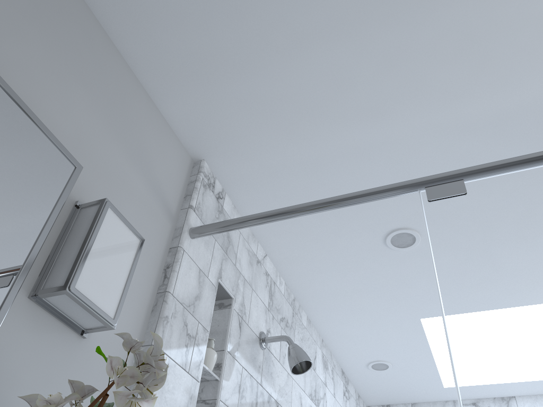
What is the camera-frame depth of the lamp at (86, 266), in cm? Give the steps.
Opposite edges: (117, 209), (63, 322)
Physical size parallel to the image plane ≈ 28.5 cm
Size in the image = √((117 − 63)² + (322 − 209)²) = 125 px
Focal length ≈ 470 px
Depth = focal length × physical size ÷ size in the image = 470 × 28.5 ÷ 125 = 107.2 cm
